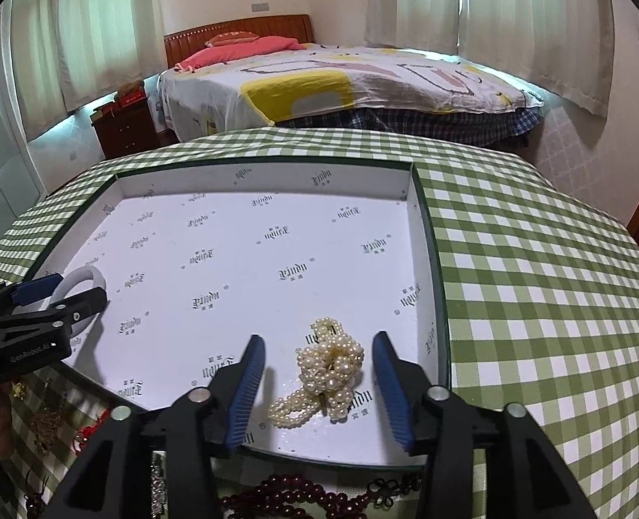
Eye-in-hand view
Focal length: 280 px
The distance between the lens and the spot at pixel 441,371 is 4 in.
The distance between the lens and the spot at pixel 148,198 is 10 in.
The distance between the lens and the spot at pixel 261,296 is 7 in.
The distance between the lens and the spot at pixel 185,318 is 6 in.
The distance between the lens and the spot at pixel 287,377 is 5 in.
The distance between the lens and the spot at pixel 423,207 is 7 in.
